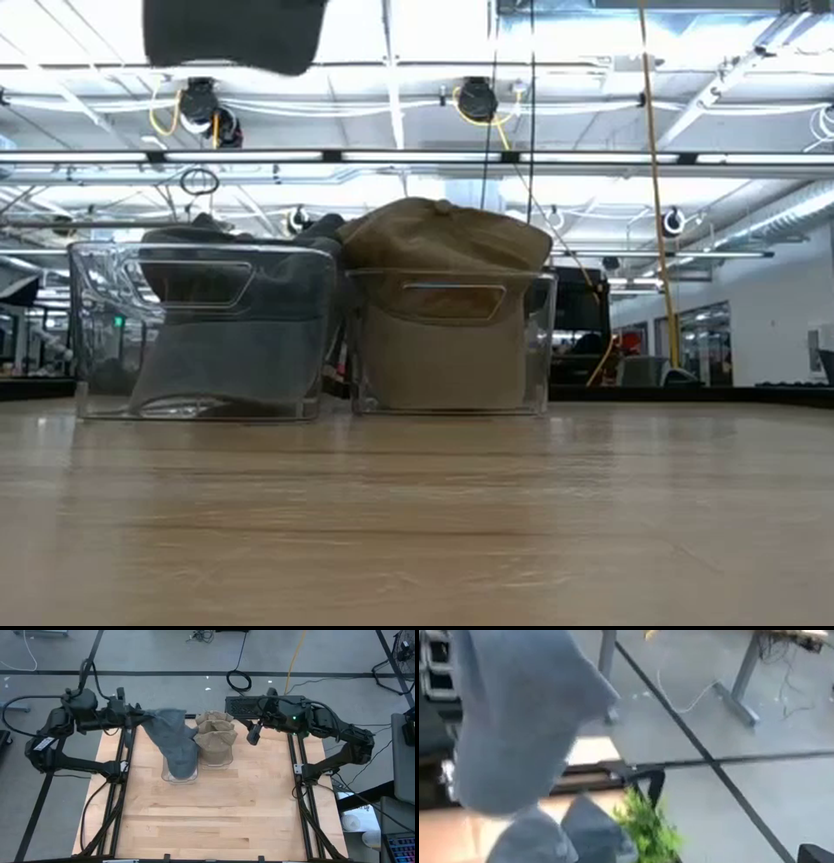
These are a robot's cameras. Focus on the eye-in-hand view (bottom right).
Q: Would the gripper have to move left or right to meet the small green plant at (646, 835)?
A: Left
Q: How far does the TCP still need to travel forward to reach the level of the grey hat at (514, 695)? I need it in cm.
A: 15.8 cm
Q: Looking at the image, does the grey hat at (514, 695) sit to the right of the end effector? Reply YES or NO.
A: NO
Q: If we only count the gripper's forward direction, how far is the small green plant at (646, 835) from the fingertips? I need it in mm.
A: 402 mm
